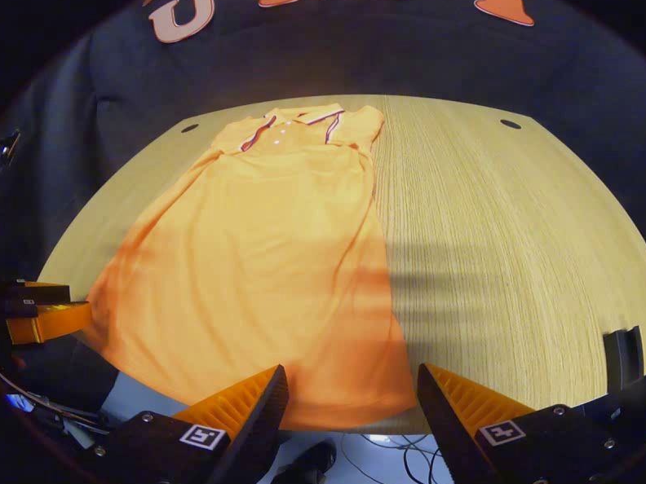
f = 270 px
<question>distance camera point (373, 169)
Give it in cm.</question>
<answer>31.1 cm</answer>
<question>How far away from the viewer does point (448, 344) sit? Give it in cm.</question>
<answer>15.6 cm</answer>
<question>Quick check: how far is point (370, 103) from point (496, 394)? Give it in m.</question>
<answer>0.630 m</answer>
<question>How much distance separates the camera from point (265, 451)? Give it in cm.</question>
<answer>7.7 cm</answer>
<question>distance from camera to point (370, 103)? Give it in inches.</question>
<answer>20.6 in</answer>
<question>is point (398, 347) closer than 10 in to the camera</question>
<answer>yes</answer>
